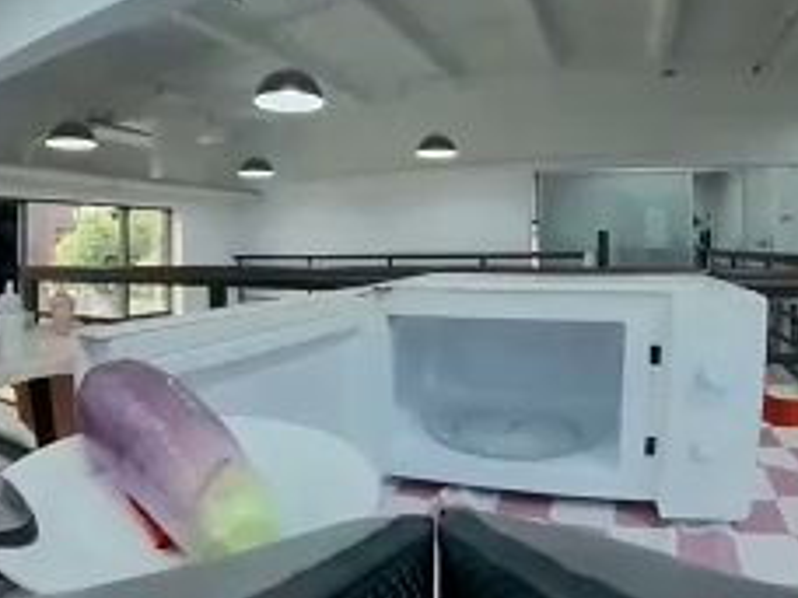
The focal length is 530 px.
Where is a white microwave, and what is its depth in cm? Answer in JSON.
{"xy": [645, 428], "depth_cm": 54.6}
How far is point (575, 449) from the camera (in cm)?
61.6
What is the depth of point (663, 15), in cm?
455.0
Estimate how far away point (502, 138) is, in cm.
595.2
